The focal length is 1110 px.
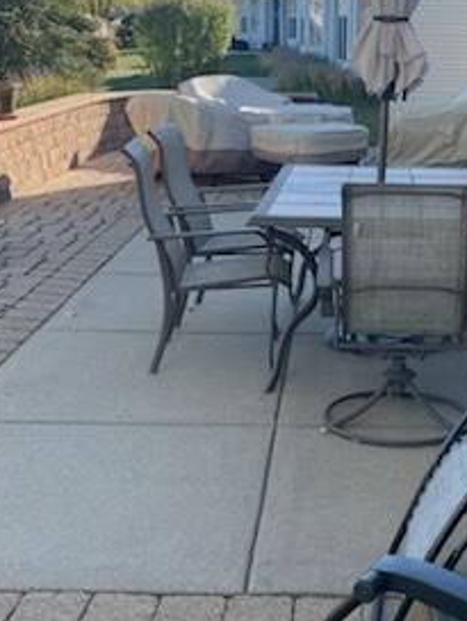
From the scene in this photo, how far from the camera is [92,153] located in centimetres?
1282

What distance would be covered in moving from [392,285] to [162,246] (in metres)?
1.14

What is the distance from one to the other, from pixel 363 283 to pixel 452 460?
155 centimetres

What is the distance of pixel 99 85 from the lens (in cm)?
2315

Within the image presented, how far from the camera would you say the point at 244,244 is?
5.60 metres

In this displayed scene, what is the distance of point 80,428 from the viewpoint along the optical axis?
4.28 meters

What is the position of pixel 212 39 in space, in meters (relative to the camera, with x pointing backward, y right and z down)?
(-22.97, -0.40, -5.58)

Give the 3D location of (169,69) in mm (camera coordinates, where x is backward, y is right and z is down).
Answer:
(-22873, -1273, -4933)

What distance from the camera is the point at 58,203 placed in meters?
9.66

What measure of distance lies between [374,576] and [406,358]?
2858mm

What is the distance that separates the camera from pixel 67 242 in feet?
26.0

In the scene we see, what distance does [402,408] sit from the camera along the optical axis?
4.49 meters

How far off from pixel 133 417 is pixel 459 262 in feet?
4.59

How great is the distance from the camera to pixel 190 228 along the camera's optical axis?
233 inches

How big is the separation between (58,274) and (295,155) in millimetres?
3856

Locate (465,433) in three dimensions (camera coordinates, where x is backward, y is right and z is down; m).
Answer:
(-2.84, 0.61, 0.32)

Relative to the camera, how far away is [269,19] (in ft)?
160
